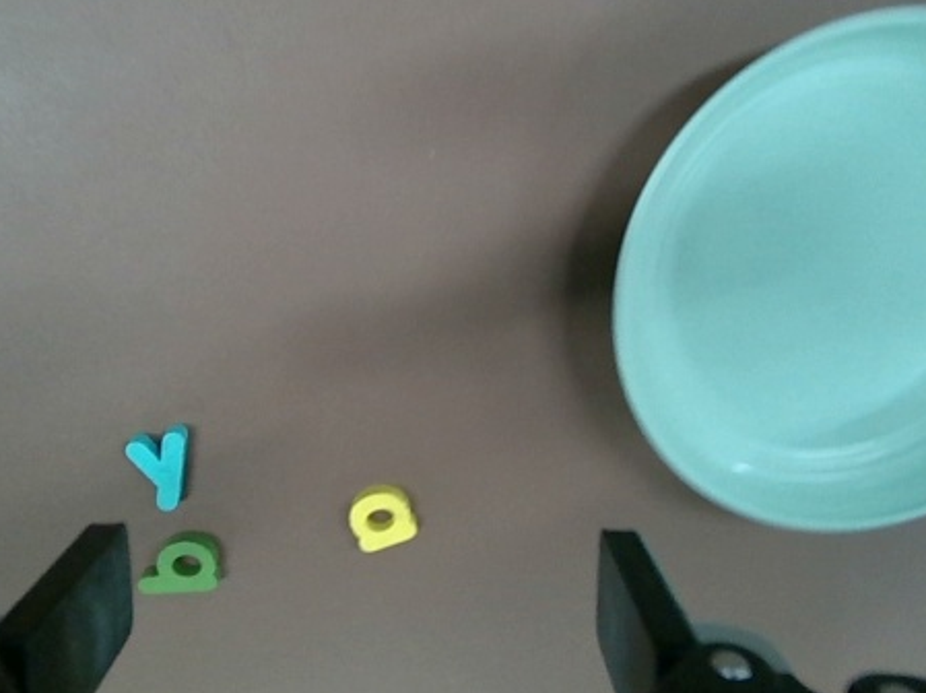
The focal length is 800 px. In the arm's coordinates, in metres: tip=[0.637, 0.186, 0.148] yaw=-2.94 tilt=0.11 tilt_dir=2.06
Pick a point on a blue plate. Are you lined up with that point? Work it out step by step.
Blue plate: pixel (846, 279)
Spot straight below the gripper: (379, 325)
Error right in the picture: about 0.184 m
Error up in the picture: about 0.016 m
Picture right, in the arm's axes = (cos(yaw), sin(yaw)) = (cos(-2.94), sin(-2.94)) = (-0.980, -0.200)
Picture up, in the arm's axes = (-sin(yaw), cos(yaw)) = (0.200, -0.980)
Move = error right * picture right + error up * picture up = 0.184 * (-0.980, -0.200) + 0.016 * (0.200, -0.980) = (-0.177, -0.052) m
New position = tip + move = (0.637, 0.186) + (-0.177, -0.052) = (0.460, 0.134) m
Distance to move = sqrt((-0.177)^2 + (-0.052)^2) = 0.184 m
Lined up (within 0.02 m)? 0.184 >= 0.02, so no
